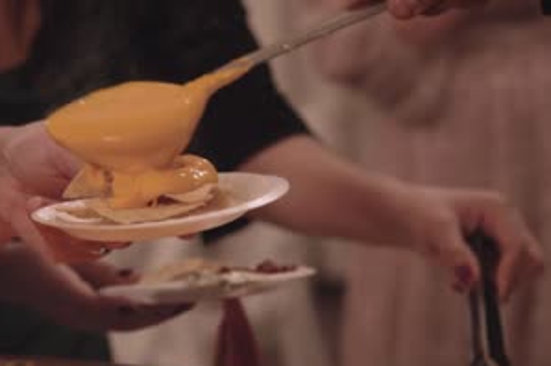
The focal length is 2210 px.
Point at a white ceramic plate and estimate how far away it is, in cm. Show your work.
Location: (185, 224)
Opposite edges: (36, 220), (289, 187)
Span in the image = sqrt((289 - 36)**2 + (220 - 187)**2) = 255 px
True span ~ 16.5 cm
Depth = focal length * true span / span in the image = 2210 * 16.5 / 255 = 143.0 cm
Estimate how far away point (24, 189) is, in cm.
159.8
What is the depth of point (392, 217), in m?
1.93
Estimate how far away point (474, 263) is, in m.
1.78
